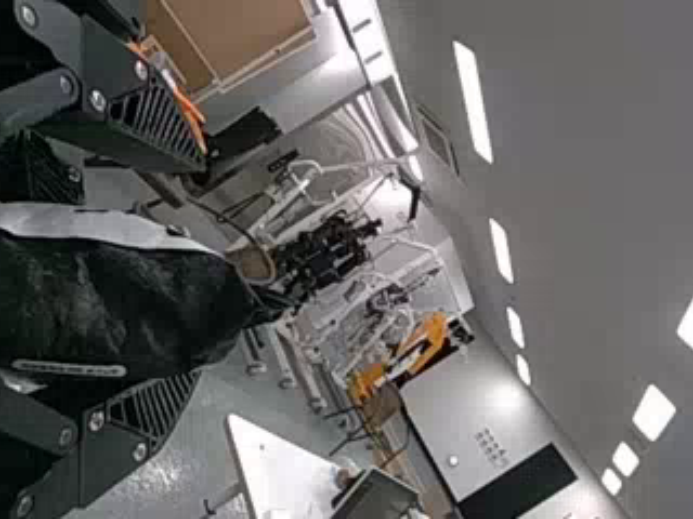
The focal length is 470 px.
Question: Say the depth of the spot at (626, 459). [m] Reply in plain English.
Answer: That's 5.96 meters.

Question: In this image, which is closer: the spot at (468, 31) or the spot at (429, 31)? Reply in plain English.
Answer: The spot at (468, 31), by the look of it.

Question: Which one is more in the foreground, the spot at (280, 431) or the spot at (674, 122)? Reply in plain English.
Answer: It looks like the spot at (674, 122) is nearer.

Question: When you look at this picture and think about how far things are from the camera, which would you say is nearer, the spot at (388, 478) or the spot at (518, 437)? Reply in plain English.
Answer: The spot at (388, 478) sits closer.

Question: Say how far the spot at (518, 437) is from the spot at (388, 478). [m] Reply in plain English.
Answer: Best guess: 7.70 meters.

